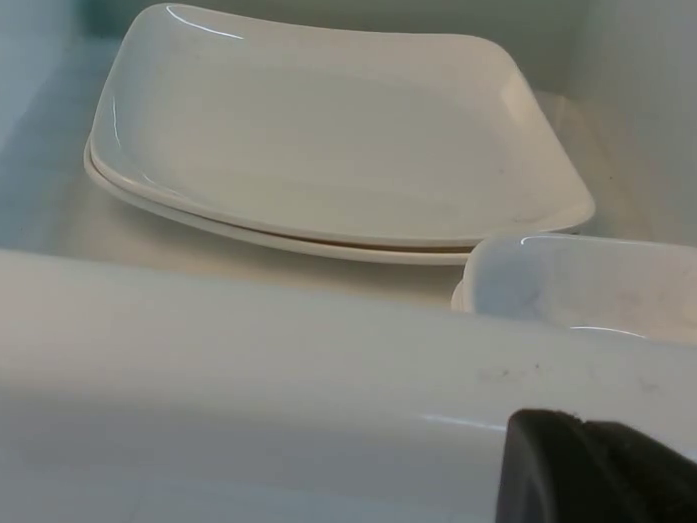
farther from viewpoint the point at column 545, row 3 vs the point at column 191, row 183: point at column 545, row 3
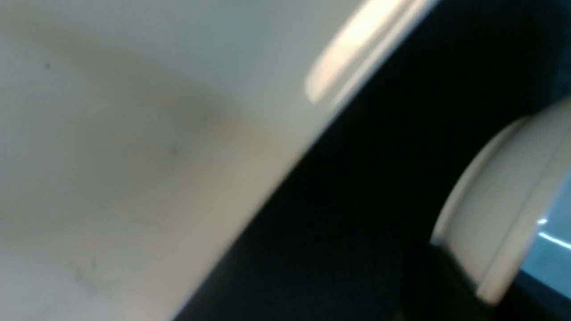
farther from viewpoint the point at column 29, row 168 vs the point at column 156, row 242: point at column 156, row 242
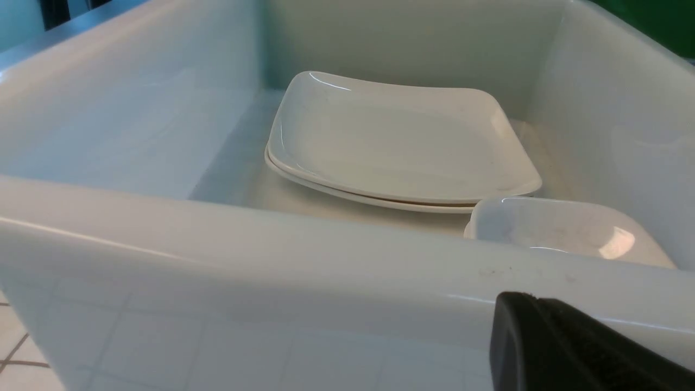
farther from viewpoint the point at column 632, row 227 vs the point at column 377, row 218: point at column 377, row 218
